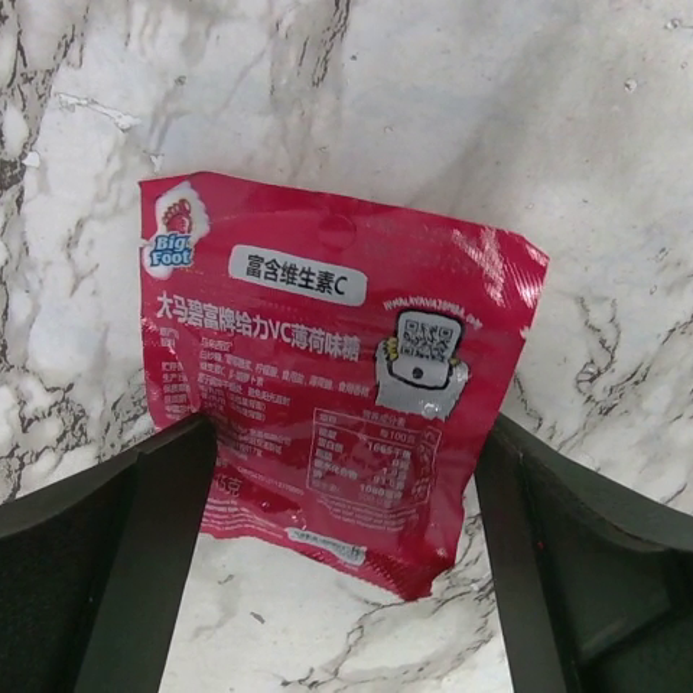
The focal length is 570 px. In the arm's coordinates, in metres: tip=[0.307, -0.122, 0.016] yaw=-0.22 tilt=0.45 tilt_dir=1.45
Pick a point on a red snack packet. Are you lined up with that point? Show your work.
Red snack packet: at (342, 331)
Going straight down, the gripper lands at: (341, 424)
Gap right in the picture ≈ 0.002 m
Gap up in the picture ≈ 0.035 m
Picture right, in the arm's axes = (cos(yaw), sin(yaw)) = (cos(-0.22), sin(-0.22)) = (0.976, -0.218)
Picture up, in the arm's axes = (-sin(yaw), cos(yaw)) = (0.218, 0.976)
Move = gap right · picture right + gap up · picture up = 0.002 · (0.976, -0.218) + 0.035 · (0.218, 0.976) = (0.010, 0.034) m
Target = tip + move = (0.307, -0.122) + (0.010, 0.034) = (0.317, -0.088) m
Distance to move = √(0.010² + 0.034²) = 0.035 m
Lined up (within 0.02 m)? 0.035 ≥ 0.02, so no
